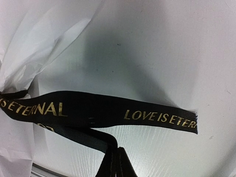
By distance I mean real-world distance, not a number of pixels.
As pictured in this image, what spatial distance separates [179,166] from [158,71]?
147 millimetres

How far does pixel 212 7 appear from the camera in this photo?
84mm

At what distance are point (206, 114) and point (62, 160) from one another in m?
0.215

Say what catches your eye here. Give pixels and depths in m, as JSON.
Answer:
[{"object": "paper", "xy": [25, 51], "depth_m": 0.109}]

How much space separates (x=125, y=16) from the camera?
0.101 m

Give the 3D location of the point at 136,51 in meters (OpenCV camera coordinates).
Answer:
(0.019, -0.033, 0.110)

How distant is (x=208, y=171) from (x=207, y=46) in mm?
207

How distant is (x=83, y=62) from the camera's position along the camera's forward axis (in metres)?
0.118

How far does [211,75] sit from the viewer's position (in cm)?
10.6

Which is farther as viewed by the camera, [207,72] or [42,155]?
[42,155]

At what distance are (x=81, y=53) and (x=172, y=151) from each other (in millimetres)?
159

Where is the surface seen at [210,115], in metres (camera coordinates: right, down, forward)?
(0.111, 0.031, 0.119)

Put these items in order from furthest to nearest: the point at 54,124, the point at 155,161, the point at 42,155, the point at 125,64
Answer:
the point at 42,155 → the point at 155,161 → the point at 125,64 → the point at 54,124

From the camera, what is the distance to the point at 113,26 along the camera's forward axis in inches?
4.14

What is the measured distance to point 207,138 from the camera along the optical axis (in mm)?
128

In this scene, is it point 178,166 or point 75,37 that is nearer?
point 75,37

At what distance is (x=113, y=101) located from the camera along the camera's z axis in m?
0.119

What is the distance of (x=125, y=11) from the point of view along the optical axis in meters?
0.099
